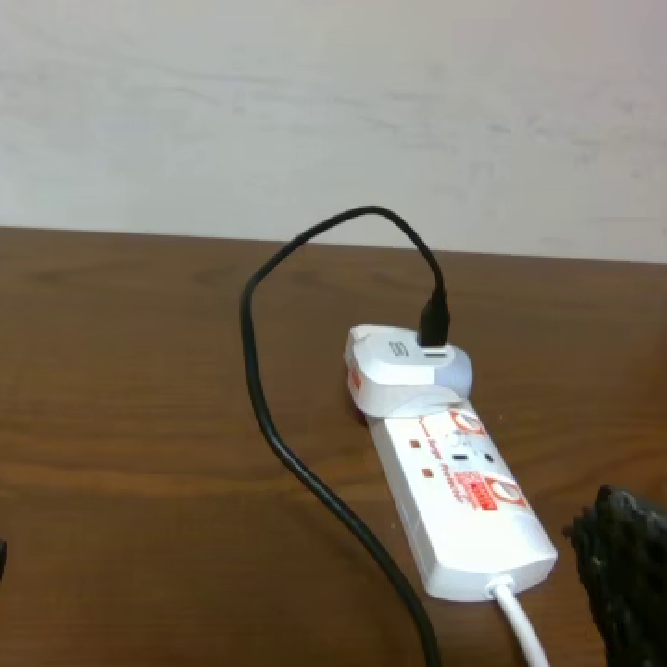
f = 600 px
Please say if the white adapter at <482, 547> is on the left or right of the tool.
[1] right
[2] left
[1]
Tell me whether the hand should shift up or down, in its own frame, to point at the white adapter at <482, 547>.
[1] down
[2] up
[1]
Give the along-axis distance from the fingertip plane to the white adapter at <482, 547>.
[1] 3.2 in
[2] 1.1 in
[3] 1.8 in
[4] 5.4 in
[4]
